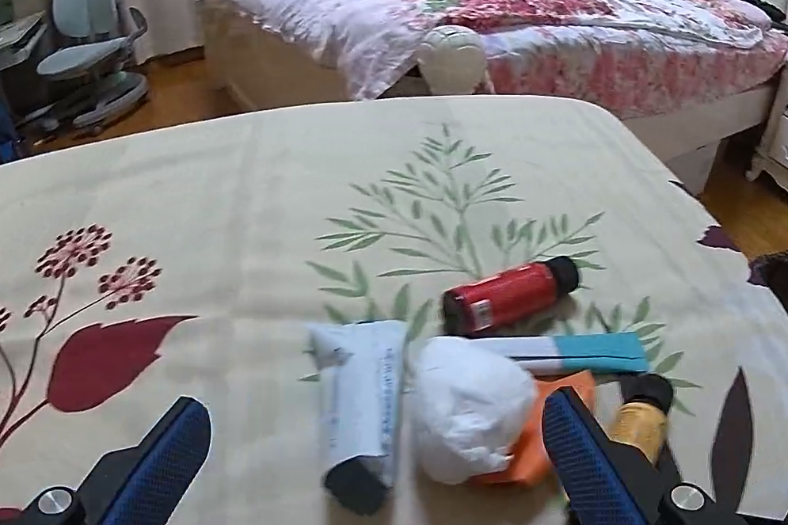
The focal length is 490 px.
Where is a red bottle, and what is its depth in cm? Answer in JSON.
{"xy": [505, 286], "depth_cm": 21.1}
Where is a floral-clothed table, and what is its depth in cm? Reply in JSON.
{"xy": [211, 229], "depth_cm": 28.6}
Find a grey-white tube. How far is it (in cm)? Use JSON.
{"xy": [359, 411], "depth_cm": 15.7}
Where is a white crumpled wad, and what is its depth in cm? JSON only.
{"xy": [466, 411], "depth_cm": 14.5}
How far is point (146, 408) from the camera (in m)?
0.19
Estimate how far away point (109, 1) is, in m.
1.82
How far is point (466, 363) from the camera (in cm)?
16.0
